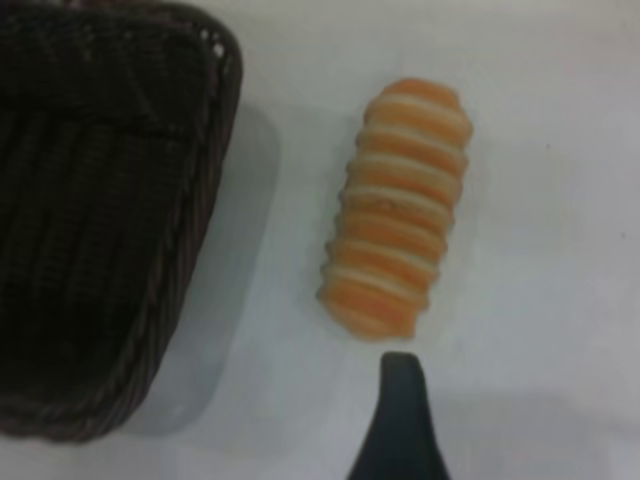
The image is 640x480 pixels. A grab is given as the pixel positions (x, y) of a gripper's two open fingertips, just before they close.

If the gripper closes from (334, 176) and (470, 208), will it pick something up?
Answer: Yes

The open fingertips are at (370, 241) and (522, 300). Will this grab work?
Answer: No

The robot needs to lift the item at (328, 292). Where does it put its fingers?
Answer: [[322, 193], [473, 227]]

